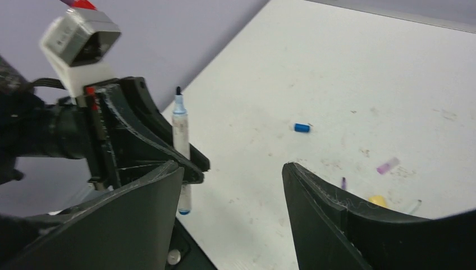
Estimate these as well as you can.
gripper advance needed to reach the blue cap near (302, 127): 27.0 cm
Euclidean distance to the pen near (181, 132) from fingertips: 9.9 cm
L/R of the blue cap near (302, 127) w.r.t. gripper: right
